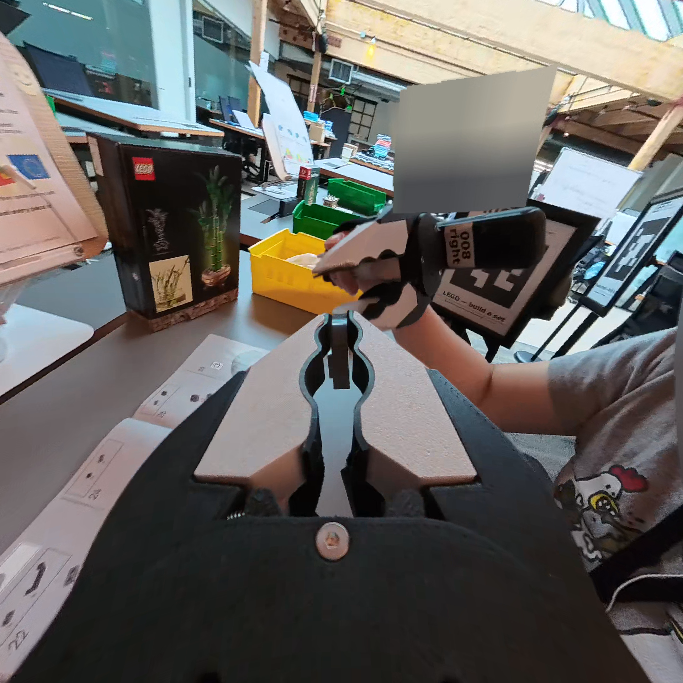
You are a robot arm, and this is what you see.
From the lens, the spot at (114, 189) is about 1.2 feet away.
From the lens, the spot at (604, 8) is about 14.8 feet away.
From the lens, the spot at (302, 142) is about 4.6 feet away.
From the lens, the spot at (125, 42) is about 13.5 feet away.
From the lens, the spot at (641, 63) is about 14.3 feet away.
